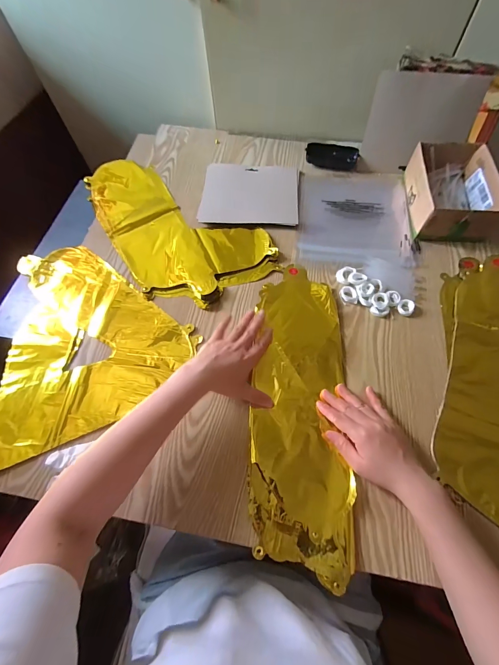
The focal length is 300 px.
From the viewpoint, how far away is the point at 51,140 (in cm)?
105.1

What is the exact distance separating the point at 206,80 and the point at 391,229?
0.529 m

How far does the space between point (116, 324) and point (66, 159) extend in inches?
40.06

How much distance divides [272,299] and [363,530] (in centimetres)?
34.4

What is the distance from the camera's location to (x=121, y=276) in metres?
0.549

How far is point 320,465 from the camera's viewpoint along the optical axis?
386mm

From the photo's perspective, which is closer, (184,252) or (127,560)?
(184,252)

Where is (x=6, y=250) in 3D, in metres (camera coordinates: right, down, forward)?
(-0.803, -0.270, 0.993)

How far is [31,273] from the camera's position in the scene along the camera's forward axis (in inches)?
22.66

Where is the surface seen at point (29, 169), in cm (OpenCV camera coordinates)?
(-73.8, -54.7, 100.8)

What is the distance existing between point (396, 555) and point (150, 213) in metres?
0.684

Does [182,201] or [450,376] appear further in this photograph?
[182,201]

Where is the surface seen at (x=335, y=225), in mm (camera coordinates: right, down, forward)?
(168, -210, 589)

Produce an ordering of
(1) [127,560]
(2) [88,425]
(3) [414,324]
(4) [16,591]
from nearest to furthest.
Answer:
(4) [16,591] → (2) [88,425] → (3) [414,324] → (1) [127,560]

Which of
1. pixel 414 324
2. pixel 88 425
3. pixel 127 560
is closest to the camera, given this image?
pixel 88 425

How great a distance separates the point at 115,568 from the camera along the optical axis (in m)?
0.711

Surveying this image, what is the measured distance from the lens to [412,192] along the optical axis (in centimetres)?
58.6

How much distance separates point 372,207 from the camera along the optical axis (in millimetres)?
604

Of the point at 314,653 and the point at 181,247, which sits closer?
the point at 314,653

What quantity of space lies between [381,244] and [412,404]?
29.9cm

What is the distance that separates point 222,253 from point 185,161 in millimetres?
299

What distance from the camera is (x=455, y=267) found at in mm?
533

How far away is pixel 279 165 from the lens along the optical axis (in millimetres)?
678
